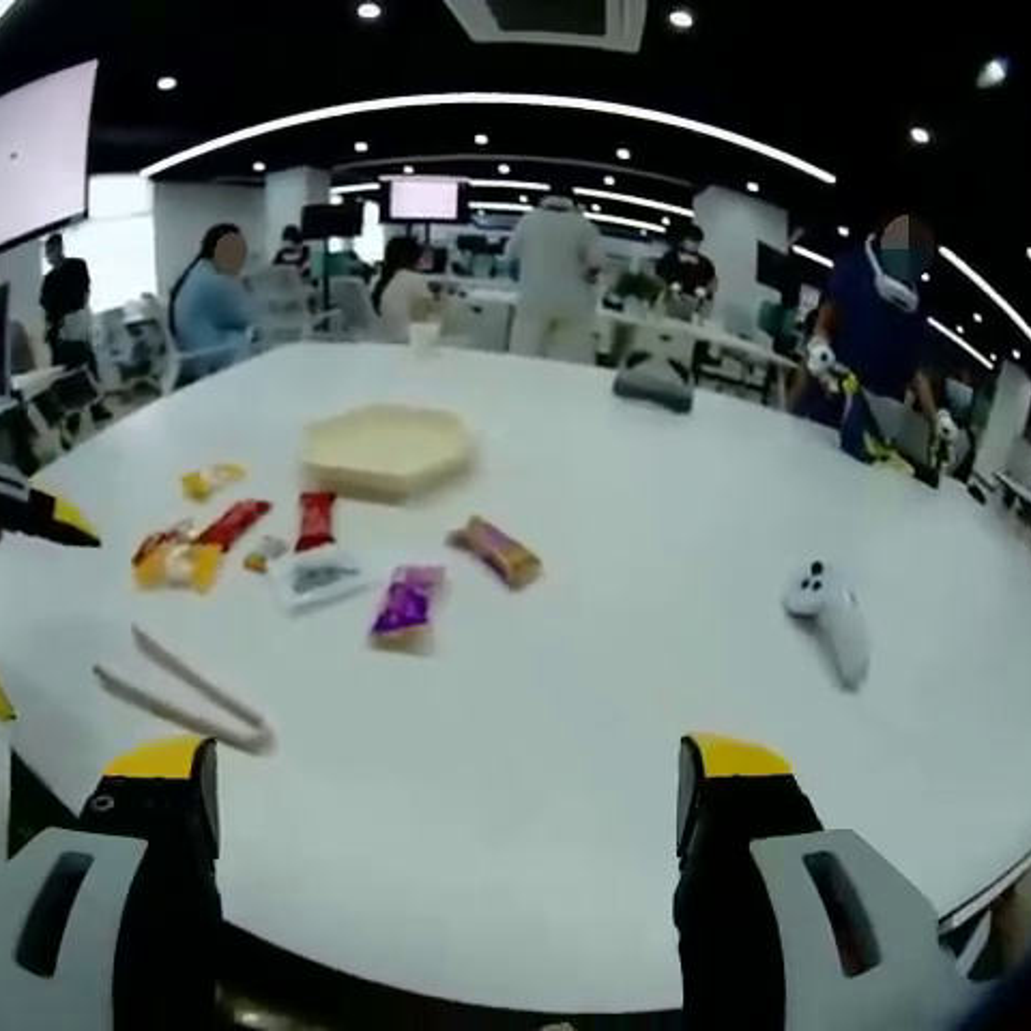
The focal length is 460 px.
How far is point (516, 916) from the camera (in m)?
0.154
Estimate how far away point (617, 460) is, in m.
0.576
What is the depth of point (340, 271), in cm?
340.7
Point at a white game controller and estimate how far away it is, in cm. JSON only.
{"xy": [828, 613], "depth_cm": 29.0}
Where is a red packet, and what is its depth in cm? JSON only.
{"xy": [230, 523], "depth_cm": 39.1}
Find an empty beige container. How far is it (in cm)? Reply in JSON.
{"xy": [383, 447], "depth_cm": 55.5}
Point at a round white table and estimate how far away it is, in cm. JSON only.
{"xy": [613, 729], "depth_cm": 24.6}
